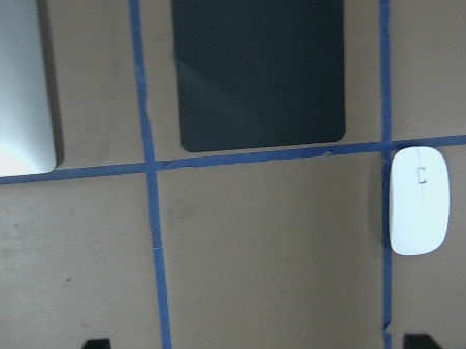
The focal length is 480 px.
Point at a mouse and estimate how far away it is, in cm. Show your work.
Pixel: (418, 200)
Opposite edges: (420, 146), (420, 254)
Size in pixels = 254 − 146 = 108 px
Actual size ≈ 11.4 cm
Depth = focal length × actual size ÷ size in pixels = 480 × 11.4 ÷ 108 = 50.7 cm
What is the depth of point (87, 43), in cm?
45.1
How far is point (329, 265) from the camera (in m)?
0.507
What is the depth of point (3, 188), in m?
0.471
